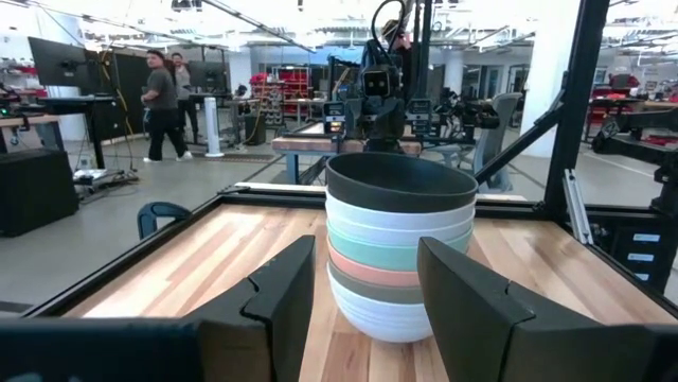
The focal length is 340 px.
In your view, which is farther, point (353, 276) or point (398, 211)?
point (353, 276)

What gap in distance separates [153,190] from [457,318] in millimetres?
4271

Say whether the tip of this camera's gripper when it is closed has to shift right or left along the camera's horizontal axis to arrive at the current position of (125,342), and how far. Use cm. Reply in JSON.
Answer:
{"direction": "left", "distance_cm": 3.2}

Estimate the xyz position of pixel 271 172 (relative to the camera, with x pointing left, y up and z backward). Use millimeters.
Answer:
(896, 277, -4424)

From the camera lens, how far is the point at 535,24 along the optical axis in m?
4.50

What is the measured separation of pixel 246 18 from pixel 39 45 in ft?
8.46

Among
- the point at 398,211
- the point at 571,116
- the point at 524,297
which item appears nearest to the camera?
the point at 524,297

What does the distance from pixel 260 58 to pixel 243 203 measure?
5.05 metres

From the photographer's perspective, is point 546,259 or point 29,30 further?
point 29,30

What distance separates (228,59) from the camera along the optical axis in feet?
17.40

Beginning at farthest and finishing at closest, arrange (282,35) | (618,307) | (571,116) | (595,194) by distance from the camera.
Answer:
1. (282,35)
2. (595,194)
3. (571,116)
4. (618,307)

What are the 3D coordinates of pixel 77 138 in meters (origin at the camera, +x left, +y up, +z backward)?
(3.028, 0.637, -3.899)

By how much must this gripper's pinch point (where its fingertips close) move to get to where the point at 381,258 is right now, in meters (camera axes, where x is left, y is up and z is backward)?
(-0.025, -0.037, -0.192)

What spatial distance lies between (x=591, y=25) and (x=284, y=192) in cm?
69.9

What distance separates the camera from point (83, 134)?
391.6 cm

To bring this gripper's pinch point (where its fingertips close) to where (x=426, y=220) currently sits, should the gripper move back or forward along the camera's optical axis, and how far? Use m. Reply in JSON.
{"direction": "forward", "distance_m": 0.178}

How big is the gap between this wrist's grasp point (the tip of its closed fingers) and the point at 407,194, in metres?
0.18

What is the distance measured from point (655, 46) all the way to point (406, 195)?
6.18 meters

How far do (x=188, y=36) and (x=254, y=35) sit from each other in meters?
0.99

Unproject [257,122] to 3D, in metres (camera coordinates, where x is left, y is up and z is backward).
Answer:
(1.310, 1.120, -5.389)

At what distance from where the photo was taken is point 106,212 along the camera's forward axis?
3.15m

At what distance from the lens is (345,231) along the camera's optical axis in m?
0.31

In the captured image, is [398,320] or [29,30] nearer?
[398,320]

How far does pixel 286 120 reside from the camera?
5.37 meters

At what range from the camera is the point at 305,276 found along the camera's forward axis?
8.6 centimetres

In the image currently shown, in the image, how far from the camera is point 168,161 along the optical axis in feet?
16.86

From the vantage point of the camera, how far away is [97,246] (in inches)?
98.43
